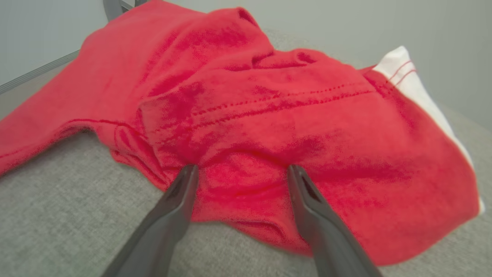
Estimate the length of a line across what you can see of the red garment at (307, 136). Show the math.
Real size ~ 22.5 cm
Edges: (30, 98), (468, 158)
Apparent size = sqrt((468 - 30)**2 + (158 - 98)**2) = 442 px
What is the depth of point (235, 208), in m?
0.098
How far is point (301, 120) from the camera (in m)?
0.097
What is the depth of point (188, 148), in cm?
9.7
